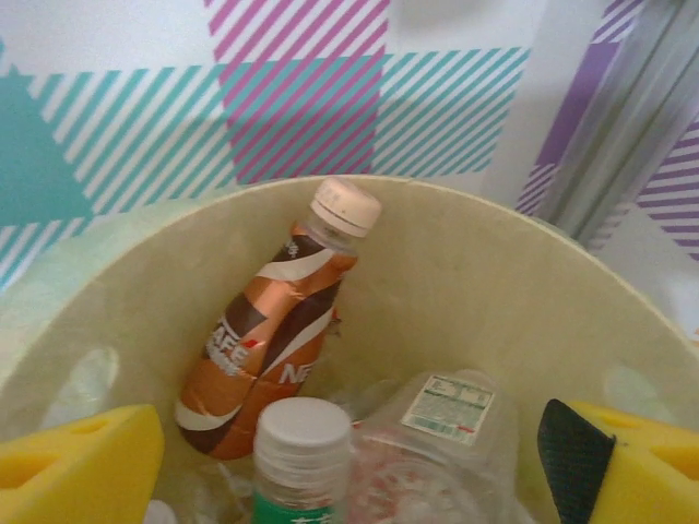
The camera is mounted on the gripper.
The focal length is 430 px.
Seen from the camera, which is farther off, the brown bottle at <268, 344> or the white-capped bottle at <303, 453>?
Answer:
brown bottle
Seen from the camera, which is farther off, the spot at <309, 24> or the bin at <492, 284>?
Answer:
bin at <492, 284>
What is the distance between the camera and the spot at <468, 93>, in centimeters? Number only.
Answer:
25.7
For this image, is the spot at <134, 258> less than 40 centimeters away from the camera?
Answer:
yes
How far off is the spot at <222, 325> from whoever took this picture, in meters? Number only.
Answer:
0.220
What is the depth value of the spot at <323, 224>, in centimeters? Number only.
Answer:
21.2
